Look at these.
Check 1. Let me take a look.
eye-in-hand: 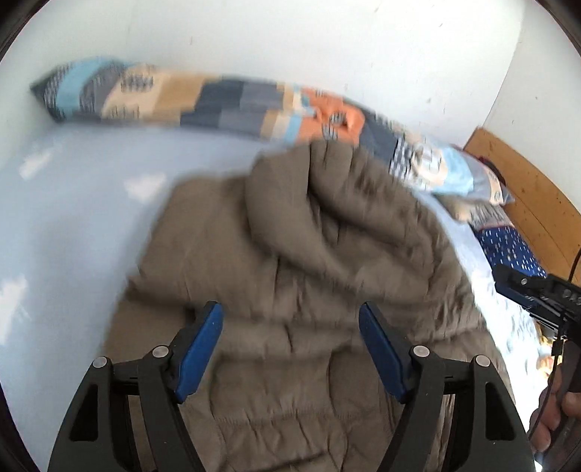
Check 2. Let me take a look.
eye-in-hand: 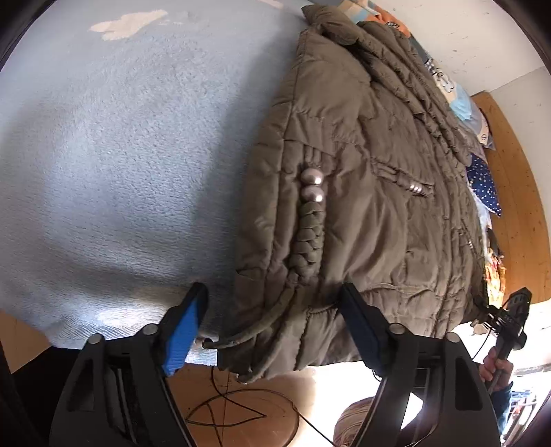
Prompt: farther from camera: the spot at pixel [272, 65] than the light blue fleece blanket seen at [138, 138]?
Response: Yes.

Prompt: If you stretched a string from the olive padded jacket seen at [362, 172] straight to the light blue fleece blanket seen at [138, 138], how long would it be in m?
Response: 0.143 m.

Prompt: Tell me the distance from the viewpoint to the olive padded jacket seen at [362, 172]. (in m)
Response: 0.126 m.

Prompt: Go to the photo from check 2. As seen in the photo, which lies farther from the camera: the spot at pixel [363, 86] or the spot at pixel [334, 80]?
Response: The spot at pixel [363, 86].

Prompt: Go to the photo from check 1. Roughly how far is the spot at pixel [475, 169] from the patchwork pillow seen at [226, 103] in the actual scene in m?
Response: 0.840 m.

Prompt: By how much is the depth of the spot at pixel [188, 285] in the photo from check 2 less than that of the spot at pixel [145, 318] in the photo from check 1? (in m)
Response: 0.037 m.

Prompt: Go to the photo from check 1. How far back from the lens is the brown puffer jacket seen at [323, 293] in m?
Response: 0.190 m.

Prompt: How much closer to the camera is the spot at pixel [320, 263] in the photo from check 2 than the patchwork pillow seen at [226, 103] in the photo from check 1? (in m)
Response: 0.399 m.

